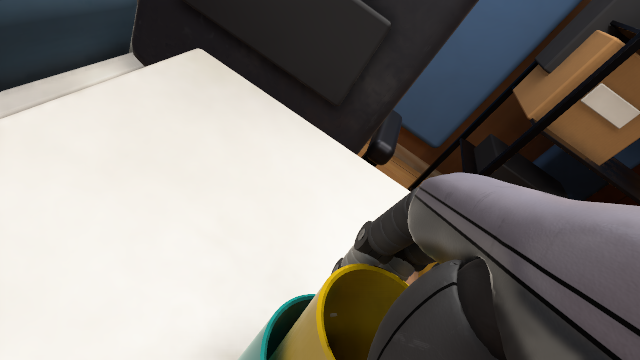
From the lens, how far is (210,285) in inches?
9.97

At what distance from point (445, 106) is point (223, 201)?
6.125 ft

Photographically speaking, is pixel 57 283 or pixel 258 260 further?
pixel 258 260

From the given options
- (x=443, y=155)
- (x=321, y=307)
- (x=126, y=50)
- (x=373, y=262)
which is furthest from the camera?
(x=443, y=155)

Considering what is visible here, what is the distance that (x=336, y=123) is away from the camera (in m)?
0.590

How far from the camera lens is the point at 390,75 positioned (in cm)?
52.2

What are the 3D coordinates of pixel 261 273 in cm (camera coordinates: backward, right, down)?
(-28.2, -4.8, 7.7)

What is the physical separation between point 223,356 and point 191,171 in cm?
16.4

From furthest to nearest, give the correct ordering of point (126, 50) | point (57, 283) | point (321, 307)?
point (126, 50), point (57, 283), point (321, 307)

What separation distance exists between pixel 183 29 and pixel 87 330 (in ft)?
1.717

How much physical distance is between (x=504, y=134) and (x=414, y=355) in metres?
2.316

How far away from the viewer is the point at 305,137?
1.483ft

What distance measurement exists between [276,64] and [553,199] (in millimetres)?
525

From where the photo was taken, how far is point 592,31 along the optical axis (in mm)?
1249

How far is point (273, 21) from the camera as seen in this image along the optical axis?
0.512 metres

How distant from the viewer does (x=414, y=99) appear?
1.970 m

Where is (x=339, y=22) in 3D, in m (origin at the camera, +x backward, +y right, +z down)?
(-0.486, 0.028, -0.224)

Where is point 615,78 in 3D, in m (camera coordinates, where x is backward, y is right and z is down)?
(-1.166, 1.010, -0.347)

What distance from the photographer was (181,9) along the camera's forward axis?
56.3 centimetres

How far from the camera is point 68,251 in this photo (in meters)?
0.222

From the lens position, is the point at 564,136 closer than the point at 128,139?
No

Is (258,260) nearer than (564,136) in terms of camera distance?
Yes

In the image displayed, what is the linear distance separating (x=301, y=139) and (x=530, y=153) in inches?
83.31
